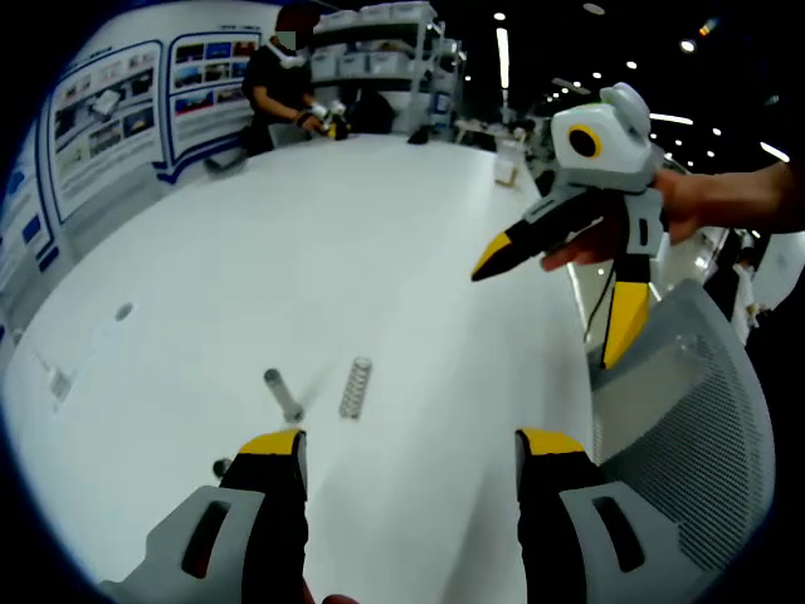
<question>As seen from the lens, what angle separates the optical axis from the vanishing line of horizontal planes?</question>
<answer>Approx. 42 deg.</answer>
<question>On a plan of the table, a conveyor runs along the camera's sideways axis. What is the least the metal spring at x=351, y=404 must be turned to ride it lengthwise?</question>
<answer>Approx. 80 deg.</answer>
